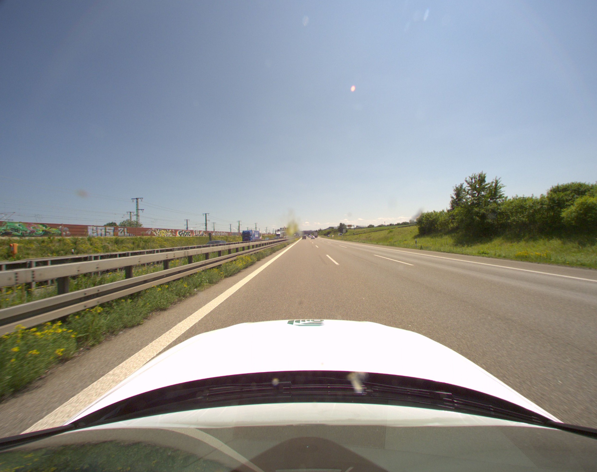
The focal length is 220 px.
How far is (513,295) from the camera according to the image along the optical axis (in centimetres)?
544

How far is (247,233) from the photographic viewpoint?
64034 millimetres

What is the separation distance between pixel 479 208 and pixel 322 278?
2723 centimetres

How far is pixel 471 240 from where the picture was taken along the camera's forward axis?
2617 cm

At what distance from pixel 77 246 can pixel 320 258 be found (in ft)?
124

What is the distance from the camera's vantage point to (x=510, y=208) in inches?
901

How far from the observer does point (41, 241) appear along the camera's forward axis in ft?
100

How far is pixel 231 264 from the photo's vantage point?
9.34 meters

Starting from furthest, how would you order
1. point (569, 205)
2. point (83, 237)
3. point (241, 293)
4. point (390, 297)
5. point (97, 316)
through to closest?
point (83, 237) → point (569, 205) → point (241, 293) → point (390, 297) → point (97, 316)

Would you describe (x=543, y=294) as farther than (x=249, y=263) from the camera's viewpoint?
No

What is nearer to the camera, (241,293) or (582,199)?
(241,293)

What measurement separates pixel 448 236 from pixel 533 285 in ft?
92.3

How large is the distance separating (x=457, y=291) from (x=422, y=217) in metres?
41.4

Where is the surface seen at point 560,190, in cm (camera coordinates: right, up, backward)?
(2312, 393, -2008)

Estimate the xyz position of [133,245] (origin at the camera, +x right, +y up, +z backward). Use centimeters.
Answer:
(-3278, -213, -4329)

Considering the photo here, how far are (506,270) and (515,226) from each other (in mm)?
18517

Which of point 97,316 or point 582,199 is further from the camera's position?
point 582,199

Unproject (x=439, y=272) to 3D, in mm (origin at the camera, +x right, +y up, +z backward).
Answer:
(5490, -1489, -8945)

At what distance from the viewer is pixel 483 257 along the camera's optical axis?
49.0 feet

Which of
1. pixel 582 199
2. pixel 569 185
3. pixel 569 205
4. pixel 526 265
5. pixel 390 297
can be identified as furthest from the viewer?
pixel 569 185

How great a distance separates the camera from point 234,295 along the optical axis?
230 inches

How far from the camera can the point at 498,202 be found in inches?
1012

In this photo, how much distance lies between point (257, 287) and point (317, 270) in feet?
11.9
